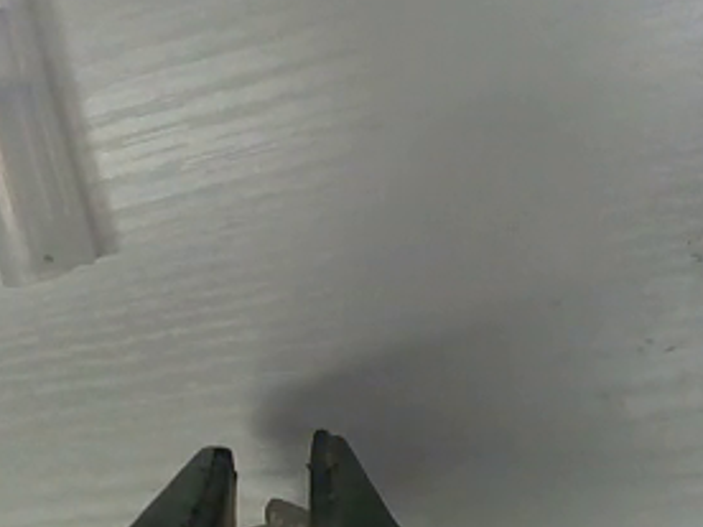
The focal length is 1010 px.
depth of the point at (x=306, y=395)
(in millimetres)
155
More than 69 mm between the camera and the point at (x=368, y=16)? Reply YES or NO.
YES
what is distance of the point at (x=699, y=520) to the camera
(in millimetres)
151
Quick one: depth of the point at (x=100, y=523)? (in millimetres)
165
